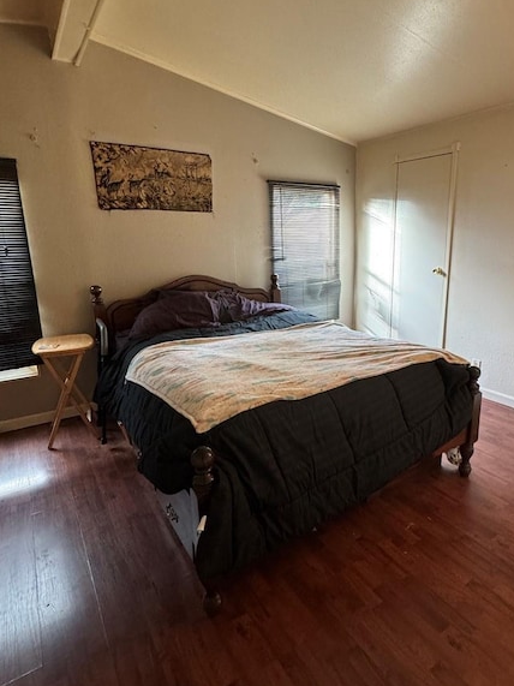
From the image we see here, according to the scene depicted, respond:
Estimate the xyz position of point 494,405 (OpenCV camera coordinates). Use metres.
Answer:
(2.03, 0.53, 3.26)

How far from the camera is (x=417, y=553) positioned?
1794 mm

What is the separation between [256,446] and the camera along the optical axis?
162cm

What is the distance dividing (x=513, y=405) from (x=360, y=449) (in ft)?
7.02

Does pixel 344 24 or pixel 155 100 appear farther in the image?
pixel 155 100

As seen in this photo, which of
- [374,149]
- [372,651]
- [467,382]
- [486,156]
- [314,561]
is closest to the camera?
[372,651]

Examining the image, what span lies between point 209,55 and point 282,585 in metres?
3.33

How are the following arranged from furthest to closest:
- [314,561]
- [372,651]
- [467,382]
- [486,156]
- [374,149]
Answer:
[374,149] > [486,156] > [467,382] > [314,561] > [372,651]

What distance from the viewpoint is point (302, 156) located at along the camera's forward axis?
3.96 meters

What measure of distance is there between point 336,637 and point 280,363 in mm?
1225

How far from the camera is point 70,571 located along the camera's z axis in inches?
75.6

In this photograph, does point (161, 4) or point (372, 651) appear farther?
point (161, 4)

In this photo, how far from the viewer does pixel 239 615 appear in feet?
5.28

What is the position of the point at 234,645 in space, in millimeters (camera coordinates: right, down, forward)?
(-63, 1057, 1500)

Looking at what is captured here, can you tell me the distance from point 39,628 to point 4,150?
281 centimetres

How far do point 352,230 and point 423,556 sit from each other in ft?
11.6

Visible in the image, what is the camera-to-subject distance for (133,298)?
3.44 m

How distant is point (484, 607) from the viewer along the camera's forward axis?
1.51 metres

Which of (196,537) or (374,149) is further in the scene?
(374,149)

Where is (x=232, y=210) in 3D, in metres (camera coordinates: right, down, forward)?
(-0.20, -1.21, 3.71)

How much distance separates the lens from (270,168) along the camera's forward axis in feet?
12.5

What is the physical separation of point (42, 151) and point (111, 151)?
1.46 feet

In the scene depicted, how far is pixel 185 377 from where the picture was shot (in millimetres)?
2055
